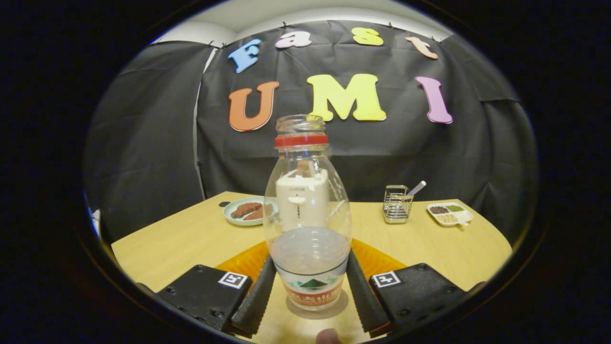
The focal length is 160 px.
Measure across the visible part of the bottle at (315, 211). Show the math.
True span ≈ 5.7 cm
Endpoints: (263, 213), (349, 211)
Span in pixels = √((349 - 263)² + (213 - 211)²) = 86 px
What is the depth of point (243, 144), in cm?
77.5
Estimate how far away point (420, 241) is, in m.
0.263
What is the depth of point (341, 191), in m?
0.100
